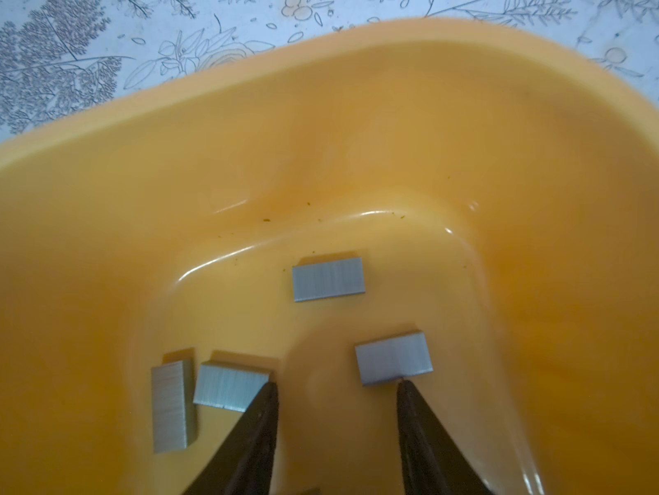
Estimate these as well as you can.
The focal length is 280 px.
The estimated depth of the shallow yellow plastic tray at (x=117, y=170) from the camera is 6.5 centimetres.
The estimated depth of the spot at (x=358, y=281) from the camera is 10.3 centimetres.
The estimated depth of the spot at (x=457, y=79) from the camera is 5.8 centimetres.
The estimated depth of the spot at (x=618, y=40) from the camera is 12.0 centimetres.
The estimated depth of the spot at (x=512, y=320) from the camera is 9.3 centimetres.
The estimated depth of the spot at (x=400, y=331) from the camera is 10.2 centimetres.
